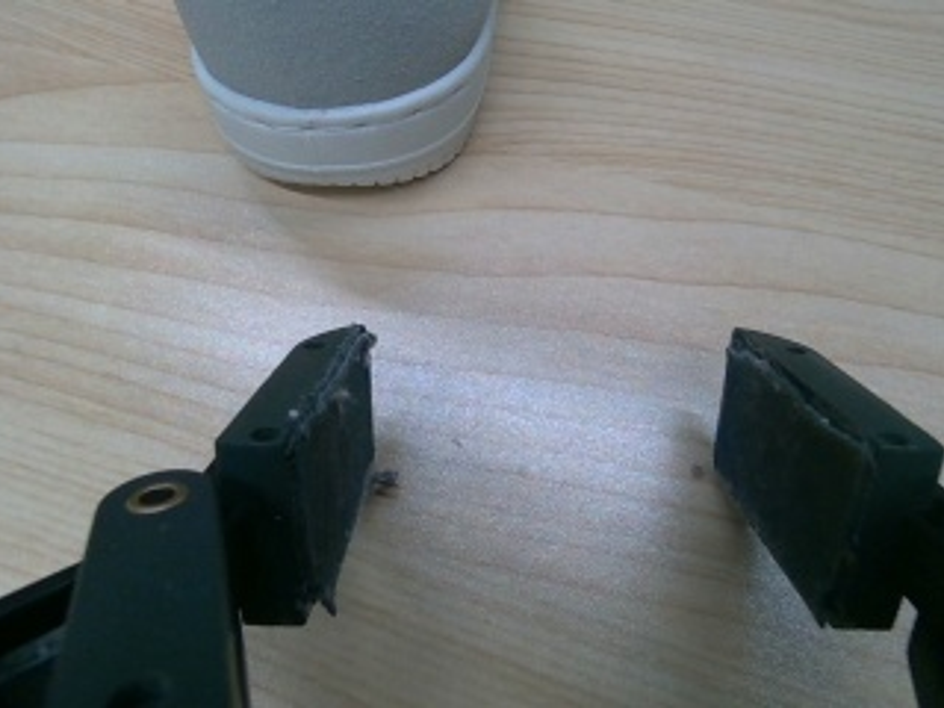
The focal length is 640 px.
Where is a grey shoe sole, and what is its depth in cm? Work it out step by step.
Pixel: (376, 143)
Opposite edges: (218, 129), (483, 87)
Span in pixels = sqrt((483 - 218)^2 + (129 - 87)^2) = 268 px
Real span: about 5.3 cm
Depth = focal length * real span / span in pixels = 640 * 5.3 / 268 = 12.7 cm
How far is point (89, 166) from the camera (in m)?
0.138
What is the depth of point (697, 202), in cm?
13.4
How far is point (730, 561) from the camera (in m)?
0.098
